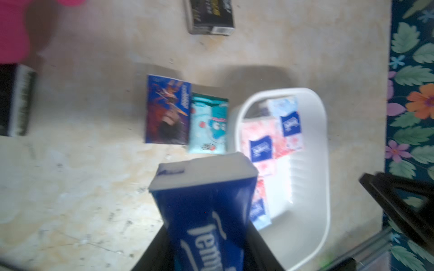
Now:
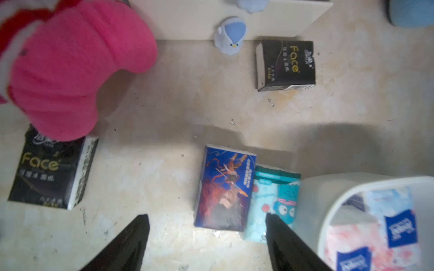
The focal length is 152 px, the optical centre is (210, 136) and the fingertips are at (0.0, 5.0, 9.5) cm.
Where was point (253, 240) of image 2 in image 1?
[195, 151]
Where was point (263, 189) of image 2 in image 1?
[199, 110]
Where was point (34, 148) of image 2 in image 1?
out of view
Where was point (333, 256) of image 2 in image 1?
[247, 144]
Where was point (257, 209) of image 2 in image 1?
[196, 126]
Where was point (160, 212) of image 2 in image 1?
[112, 143]
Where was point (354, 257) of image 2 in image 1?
[261, 143]
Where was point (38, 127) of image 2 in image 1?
out of view
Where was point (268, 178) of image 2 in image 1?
[202, 101]
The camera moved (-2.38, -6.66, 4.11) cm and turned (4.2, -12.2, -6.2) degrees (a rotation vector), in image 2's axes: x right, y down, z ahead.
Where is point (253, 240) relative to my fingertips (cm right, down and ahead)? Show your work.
In image 1: (195, 151)
Lens distortion: small, but non-square pixels can throw off triangulation
Depth by eye ~ 15.4 cm
Right of the camera ~ 4.4 cm
Down from the camera ~ 9.9 cm
Offset = (right, down, depth) - fingertips = (4.4, 9.9, 15.4) - (0.0, 5.0, 9.5) = (4.4, 4.9, 5.9) cm
Between the fingers? no
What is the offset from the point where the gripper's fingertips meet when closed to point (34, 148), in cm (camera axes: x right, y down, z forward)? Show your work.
In image 1: out of view, so can't triangulate
Depth by eye ~ 12.4 cm
Right of the camera ~ -14.5 cm
Down from the camera ~ 0.9 cm
Offset = (right, down, depth) - fingertips = (-14.5, 0.9, 12.4) - (0.0, 5.0, 9.5) = (-14.5, -4.1, 2.9) cm
Between the fingers? no
